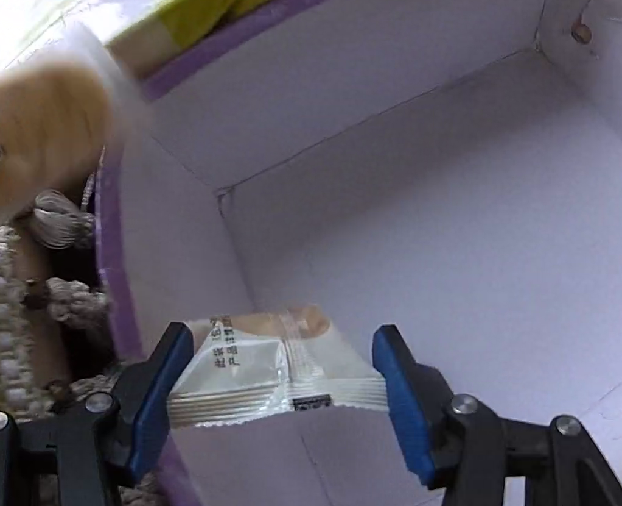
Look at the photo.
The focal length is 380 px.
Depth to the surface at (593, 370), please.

165 millimeters.

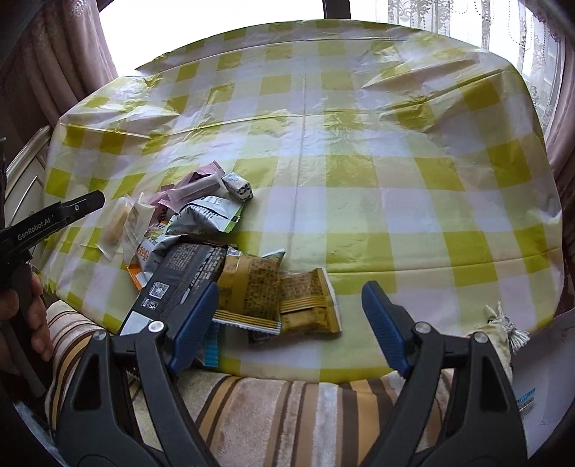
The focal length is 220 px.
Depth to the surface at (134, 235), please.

175 millimeters.

